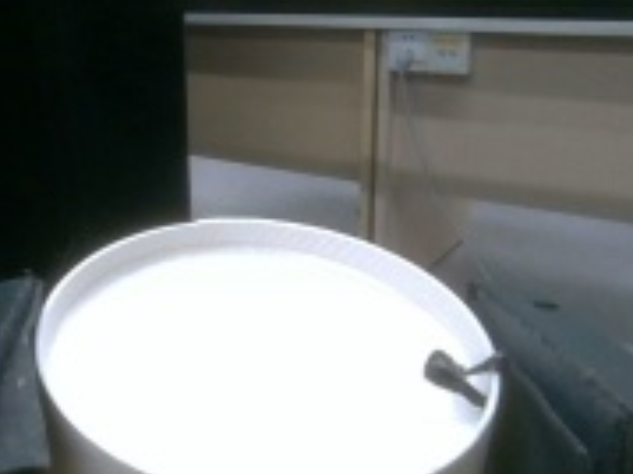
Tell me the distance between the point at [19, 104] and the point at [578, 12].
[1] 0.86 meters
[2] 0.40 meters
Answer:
[1] 0.86 meters
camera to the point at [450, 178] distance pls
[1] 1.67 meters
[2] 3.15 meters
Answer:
[1] 1.67 meters
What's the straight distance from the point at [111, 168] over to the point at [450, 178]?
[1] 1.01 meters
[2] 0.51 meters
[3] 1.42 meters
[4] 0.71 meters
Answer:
[4] 0.71 meters
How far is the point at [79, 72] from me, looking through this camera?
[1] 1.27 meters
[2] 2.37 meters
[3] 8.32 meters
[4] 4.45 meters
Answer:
[1] 1.27 meters
